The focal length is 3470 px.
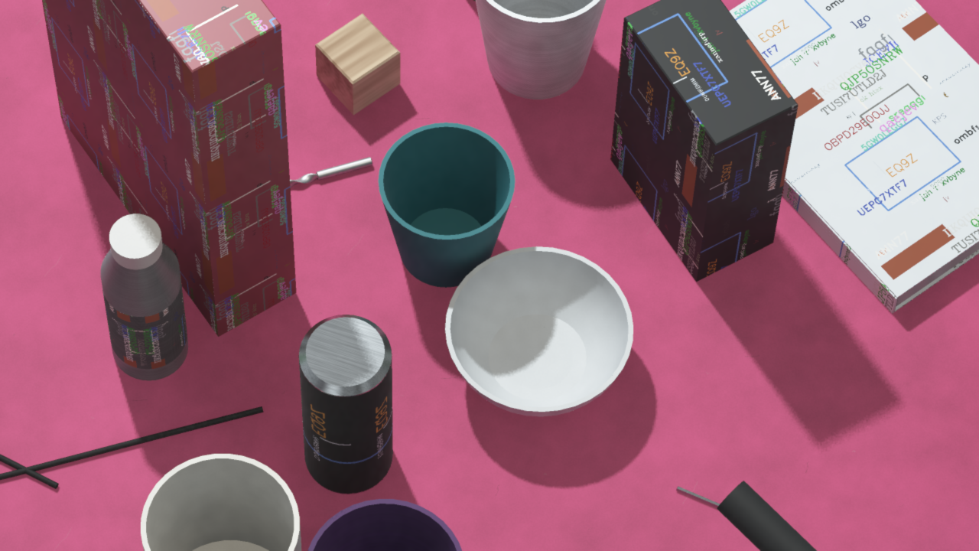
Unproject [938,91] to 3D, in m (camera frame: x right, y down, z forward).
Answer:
(0.285, -0.117, 2.205)

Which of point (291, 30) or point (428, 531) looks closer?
point (428, 531)

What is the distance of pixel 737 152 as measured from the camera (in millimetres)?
2038

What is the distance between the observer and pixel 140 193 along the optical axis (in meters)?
2.119

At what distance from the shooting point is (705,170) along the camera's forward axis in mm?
2049

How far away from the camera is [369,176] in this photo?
2.189 metres

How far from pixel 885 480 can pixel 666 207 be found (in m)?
0.216

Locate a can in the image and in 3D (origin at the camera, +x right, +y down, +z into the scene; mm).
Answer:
[346, 403], at (-81, 73, 1972)

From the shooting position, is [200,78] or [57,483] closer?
[200,78]

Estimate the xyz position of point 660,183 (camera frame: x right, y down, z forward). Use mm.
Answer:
(105, -57, 2132)

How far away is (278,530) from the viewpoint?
6.621 feet

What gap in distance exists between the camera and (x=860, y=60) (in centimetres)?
221.6

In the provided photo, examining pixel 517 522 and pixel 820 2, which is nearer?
pixel 517 522

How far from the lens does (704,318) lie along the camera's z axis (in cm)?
214.3

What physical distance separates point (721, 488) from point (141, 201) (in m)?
0.396

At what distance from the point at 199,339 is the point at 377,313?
111 mm

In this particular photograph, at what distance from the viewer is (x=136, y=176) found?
2.104m

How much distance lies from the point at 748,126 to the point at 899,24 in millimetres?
249
